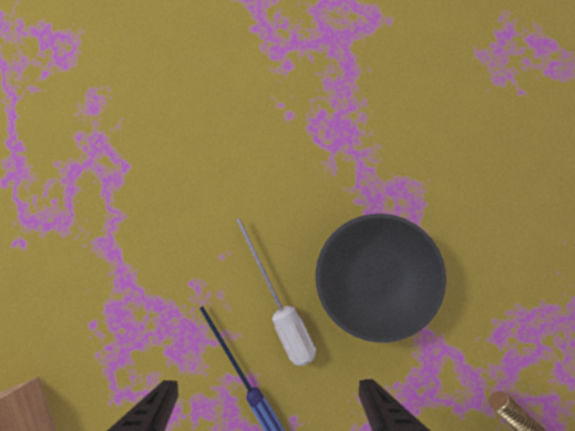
Give the depth of the bowl at [380, 277] relative to the camera. A rough figure will do.
Answer: 0.25 metres
Please determine how far apart the screwdriver at [260, 407] and the bowl at [380, 277] are. A rough figure will do.
Answer: 0.14 metres
From where this photo was taken, how far away is the screwdriver at [260, 407]? A rough figure will do.
Answer: 0.23 metres
